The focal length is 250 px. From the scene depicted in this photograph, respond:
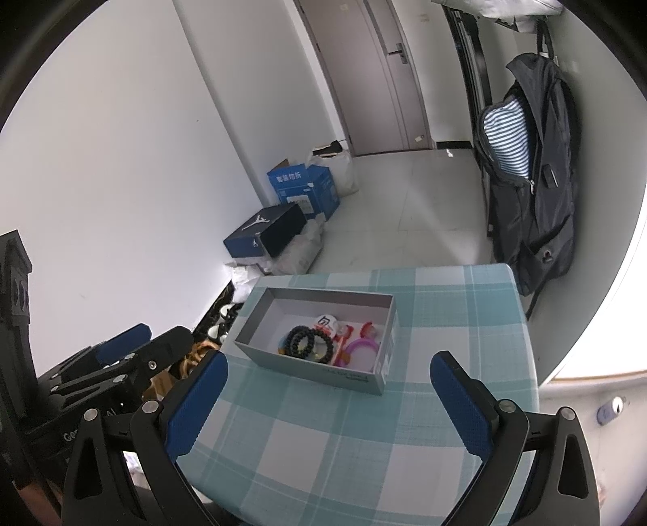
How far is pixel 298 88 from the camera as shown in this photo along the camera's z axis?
5.139 ft

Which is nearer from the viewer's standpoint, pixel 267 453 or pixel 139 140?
pixel 267 453

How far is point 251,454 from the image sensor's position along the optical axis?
231mm

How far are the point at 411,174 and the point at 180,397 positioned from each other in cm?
188.9

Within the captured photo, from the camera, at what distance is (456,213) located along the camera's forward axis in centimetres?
114.6

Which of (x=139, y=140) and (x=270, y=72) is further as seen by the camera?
(x=270, y=72)

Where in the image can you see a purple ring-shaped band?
[362,343]

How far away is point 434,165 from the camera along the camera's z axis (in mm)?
1677

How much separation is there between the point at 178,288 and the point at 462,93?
2.48 meters

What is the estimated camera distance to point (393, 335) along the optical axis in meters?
0.28

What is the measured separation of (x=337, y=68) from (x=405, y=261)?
2.05 meters

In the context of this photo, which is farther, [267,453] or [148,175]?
[148,175]

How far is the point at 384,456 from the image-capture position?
198 mm

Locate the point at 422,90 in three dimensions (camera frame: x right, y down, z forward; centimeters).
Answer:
(81.8, -167.4, 160.6)

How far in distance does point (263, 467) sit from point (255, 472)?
12 mm

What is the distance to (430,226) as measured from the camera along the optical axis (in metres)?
1.14

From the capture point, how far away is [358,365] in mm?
282

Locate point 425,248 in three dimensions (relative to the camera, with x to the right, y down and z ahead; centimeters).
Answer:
(41.9, -14.0, 103.5)
